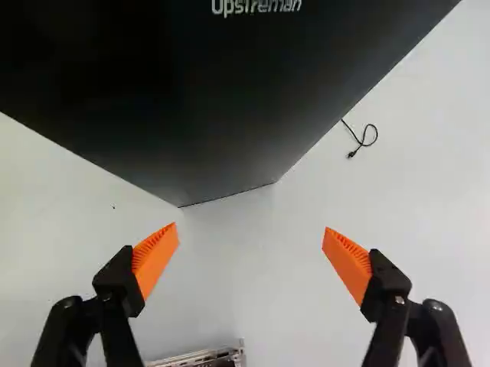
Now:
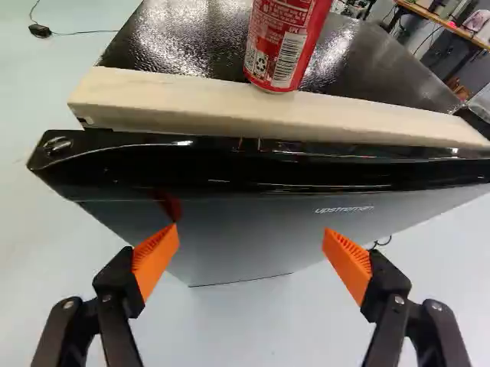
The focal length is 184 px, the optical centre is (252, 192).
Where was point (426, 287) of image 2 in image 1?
[407, 180]
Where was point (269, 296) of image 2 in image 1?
[255, 205]
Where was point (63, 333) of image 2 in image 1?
on the gripper
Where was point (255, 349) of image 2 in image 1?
[247, 247]
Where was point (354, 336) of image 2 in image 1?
[335, 227]
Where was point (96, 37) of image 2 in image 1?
out of view
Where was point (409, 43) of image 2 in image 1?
out of view
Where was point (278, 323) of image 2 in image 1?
[265, 226]
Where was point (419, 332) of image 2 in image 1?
on the gripper
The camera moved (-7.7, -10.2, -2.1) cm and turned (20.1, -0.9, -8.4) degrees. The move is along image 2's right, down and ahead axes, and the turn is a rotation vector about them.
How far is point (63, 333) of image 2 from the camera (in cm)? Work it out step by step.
Same point in image 1: it moves with the camera, so can't triangulate
Depth by eye: about 8.3 cm
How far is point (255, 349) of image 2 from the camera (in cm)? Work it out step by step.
Same point in image 1: (247, 247)
Lens distortion: small
Without the rotation = (247, 247) rotated by (-20.1, 0.9, 8.4) degrees = (234, 328)
Parallax in x = 234 - 255 = -21 px
Pixels from centre = 234 - 252 = -18 px
Depth = (focal length * move right - pixels from centre * move ahead) / parallax = (184 * (-7.7) - (-18) * (-2.1)) / (-21) = (-1416.8 - 37.8) / (-21) = -1454.6 / (-21) = 69.3 cm
